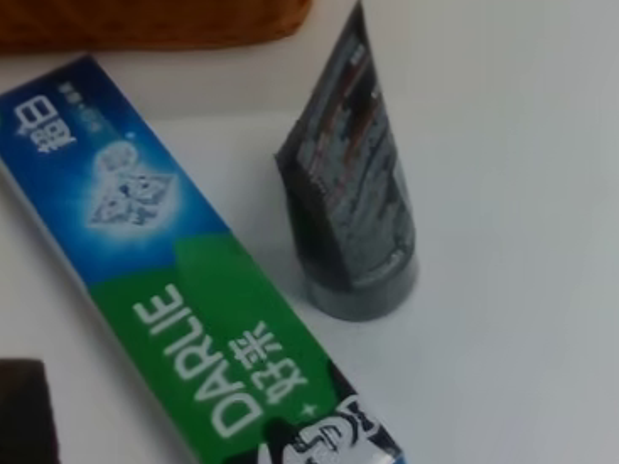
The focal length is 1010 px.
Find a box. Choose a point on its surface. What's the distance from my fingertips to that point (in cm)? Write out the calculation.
Where the fingertips would meet: at (485, 442), depth ≈ 12.0 cm
Box: at (189, 302), depth ≈ 37.6 cm
Forward = object depth - fingertip depth = 37.6 - 12.0 = 25.6 cm
Right of the fingertips ≈ -9.9 cm
Down from the fingertips ≈ 1.4 cm
Straight-line distance = sqrt(forward^2 + right^2 + down^2) = sqrt(25.6^2 + (-9.9)^2 + 1.4^2) = 27.5 cm
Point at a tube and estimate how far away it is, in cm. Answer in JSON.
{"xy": [346, 193], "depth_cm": 35.0}
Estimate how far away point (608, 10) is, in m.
0.519
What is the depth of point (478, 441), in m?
0.385
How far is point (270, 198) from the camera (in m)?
0.452
